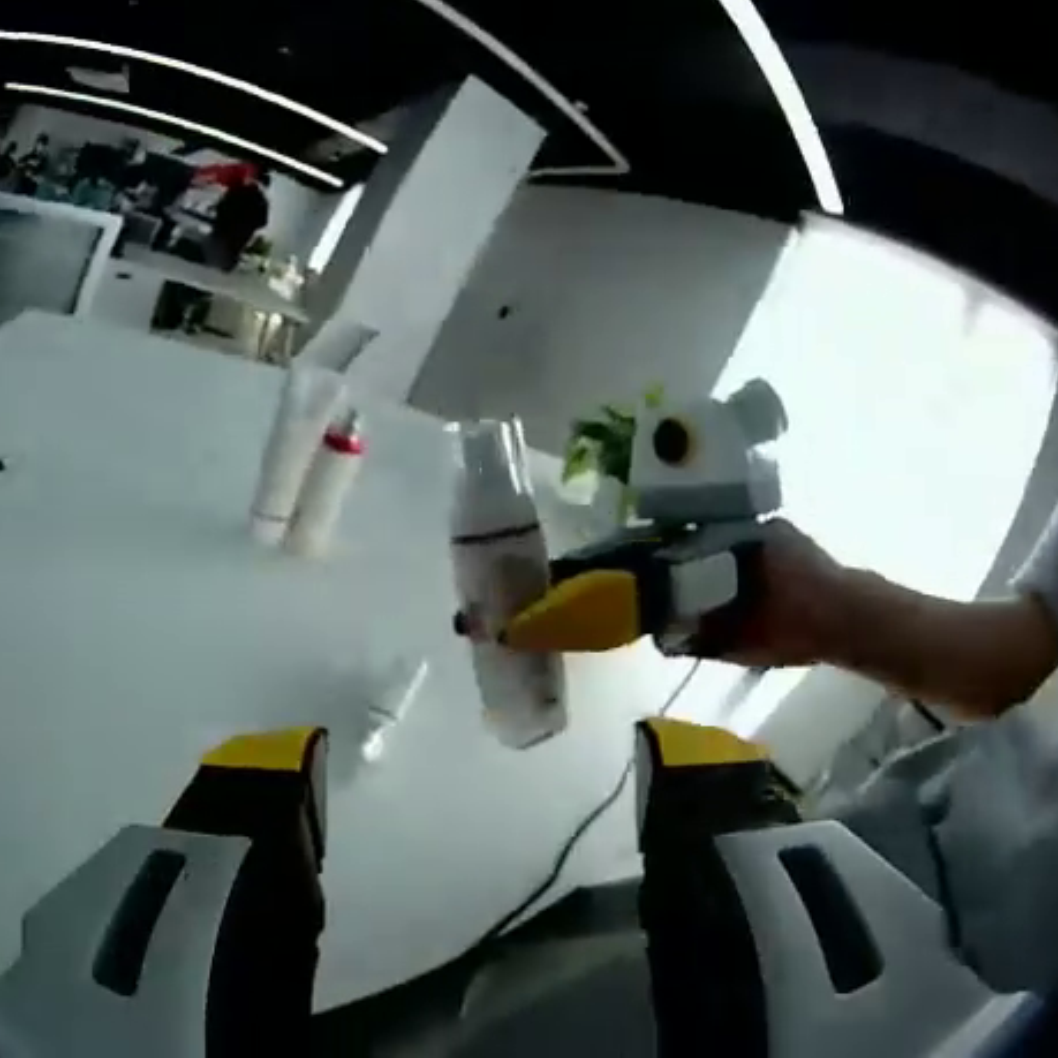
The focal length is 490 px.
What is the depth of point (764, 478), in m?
0.216
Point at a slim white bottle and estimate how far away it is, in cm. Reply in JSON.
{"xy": [503, 563], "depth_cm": 16.6}
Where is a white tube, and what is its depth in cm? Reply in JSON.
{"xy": [312, 390], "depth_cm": 40.3}
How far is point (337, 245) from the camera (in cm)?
275.7
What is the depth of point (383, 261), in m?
2.586
